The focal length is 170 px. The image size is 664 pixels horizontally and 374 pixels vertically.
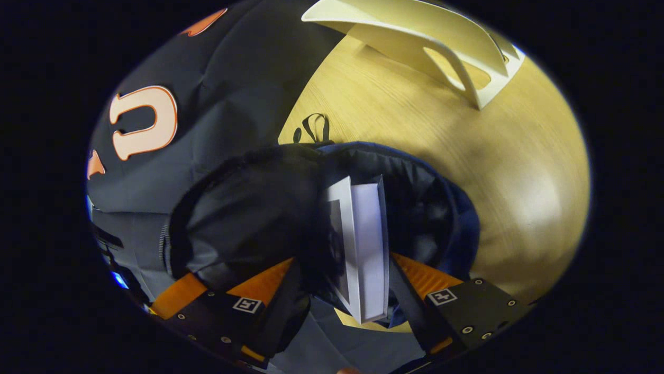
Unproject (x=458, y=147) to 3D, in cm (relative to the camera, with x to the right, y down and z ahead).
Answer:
(17.6, -6.5, 18.1)

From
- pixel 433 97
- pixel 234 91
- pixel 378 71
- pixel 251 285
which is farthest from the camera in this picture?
pixel 234 91

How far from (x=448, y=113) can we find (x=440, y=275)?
0.773 feet

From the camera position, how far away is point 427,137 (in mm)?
213

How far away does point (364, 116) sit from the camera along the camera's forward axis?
0.30m

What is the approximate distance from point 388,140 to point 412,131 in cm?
4.9

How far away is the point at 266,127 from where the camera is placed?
46.0cm

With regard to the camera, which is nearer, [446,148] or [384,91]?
[446,148]

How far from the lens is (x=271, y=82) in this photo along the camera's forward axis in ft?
1.24

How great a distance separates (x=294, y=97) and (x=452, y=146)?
47.0cm

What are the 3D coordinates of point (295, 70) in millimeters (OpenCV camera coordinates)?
(-113, -403, 389)

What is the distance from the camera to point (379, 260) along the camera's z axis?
125mm

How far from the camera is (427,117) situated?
0.679 ft

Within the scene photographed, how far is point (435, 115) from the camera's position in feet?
0.65

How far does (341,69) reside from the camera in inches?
12.96

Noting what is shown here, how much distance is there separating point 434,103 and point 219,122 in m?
0.50

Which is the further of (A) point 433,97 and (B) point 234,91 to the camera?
(B) point 234,91

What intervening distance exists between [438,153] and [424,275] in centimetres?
19.2

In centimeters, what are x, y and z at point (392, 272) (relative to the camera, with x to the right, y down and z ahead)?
(5.0, 8.0, 11.5)

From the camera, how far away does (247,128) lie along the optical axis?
0.42 m

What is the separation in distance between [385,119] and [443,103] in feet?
0.36

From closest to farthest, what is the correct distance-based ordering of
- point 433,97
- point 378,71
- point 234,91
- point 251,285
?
point 251,285, point 433,97, point 378,71, point 234,91

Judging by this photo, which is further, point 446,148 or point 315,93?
point 315,93
